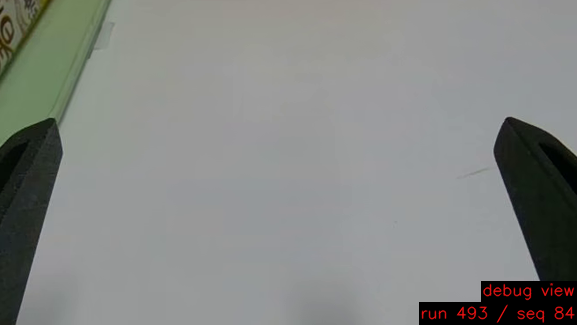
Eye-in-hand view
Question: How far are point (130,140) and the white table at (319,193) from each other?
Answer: Looks like 4 inches.

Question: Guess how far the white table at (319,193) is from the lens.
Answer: Maybe 10 inches.

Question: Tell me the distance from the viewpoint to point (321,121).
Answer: Roughly 12 inches from the viewpoint.

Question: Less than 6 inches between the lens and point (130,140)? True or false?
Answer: False

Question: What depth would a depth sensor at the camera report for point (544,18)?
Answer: Estimated at 16 inches.

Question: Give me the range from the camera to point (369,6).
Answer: Roughly 15 inches.

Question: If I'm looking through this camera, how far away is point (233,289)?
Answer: Its depth is about 9 inches.

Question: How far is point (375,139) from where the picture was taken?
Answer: Somewhere near 11 inches.

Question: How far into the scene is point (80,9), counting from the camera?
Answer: Roughly 14 inches from the viewpoint.

